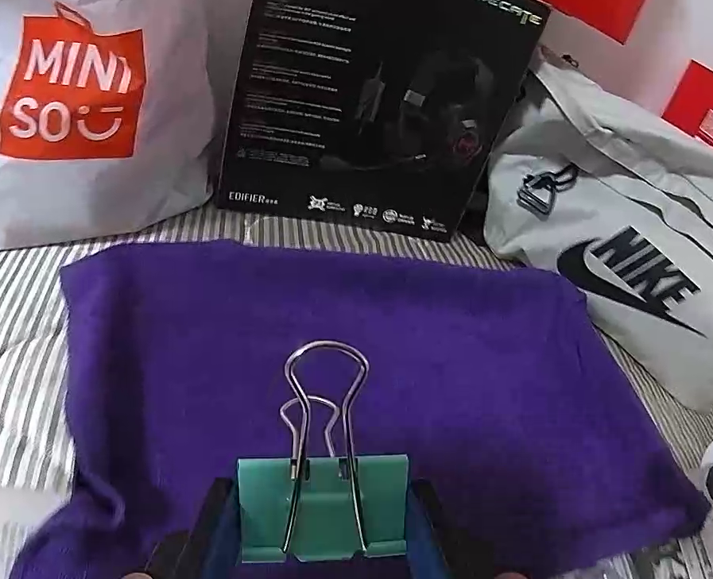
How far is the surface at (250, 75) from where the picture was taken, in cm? 31.9
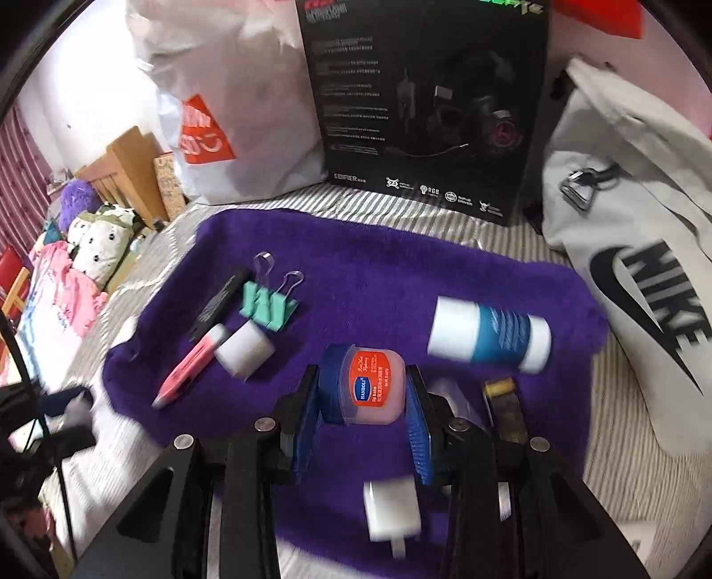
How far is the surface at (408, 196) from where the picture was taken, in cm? 27.7
